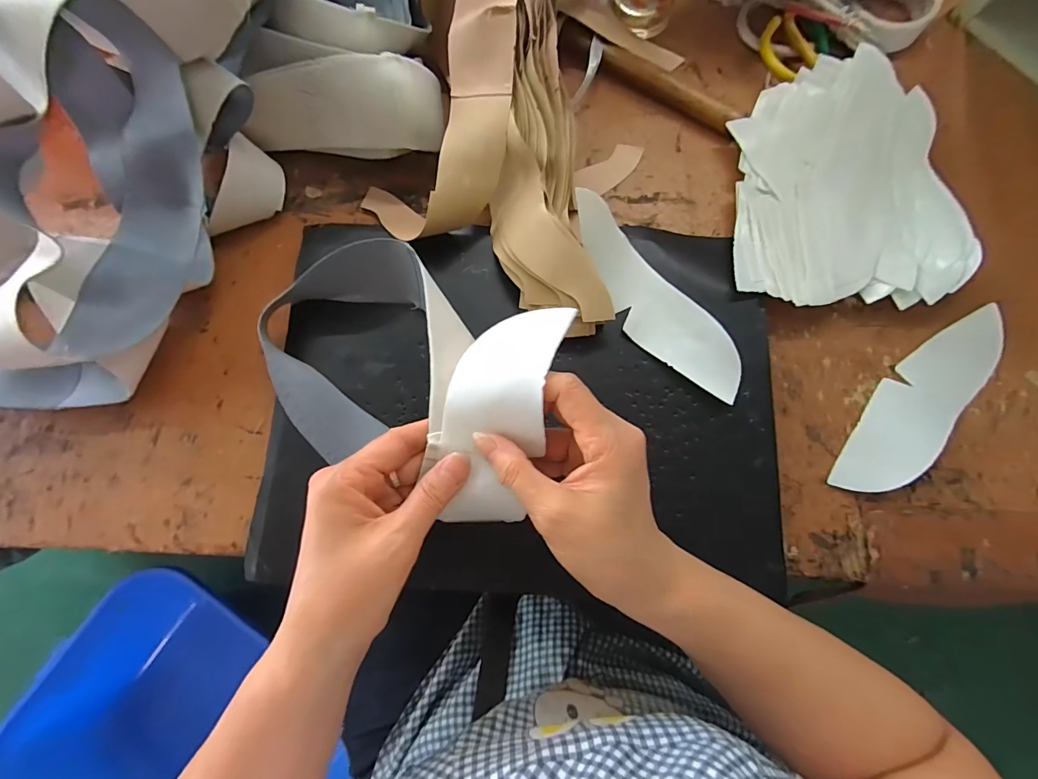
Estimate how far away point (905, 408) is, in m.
0.373
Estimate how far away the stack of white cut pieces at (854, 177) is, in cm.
40.7
